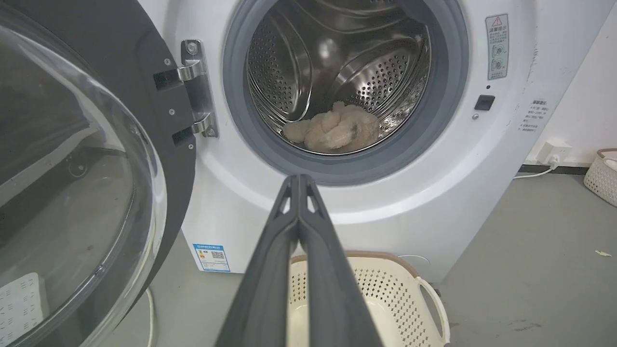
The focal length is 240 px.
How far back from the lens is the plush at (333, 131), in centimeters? 52.1 cm.
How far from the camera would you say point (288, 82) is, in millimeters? 691 mm.
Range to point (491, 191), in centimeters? 39.4 cm.
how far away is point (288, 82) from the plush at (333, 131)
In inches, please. 10.4 in.
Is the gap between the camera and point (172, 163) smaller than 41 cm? Yes.
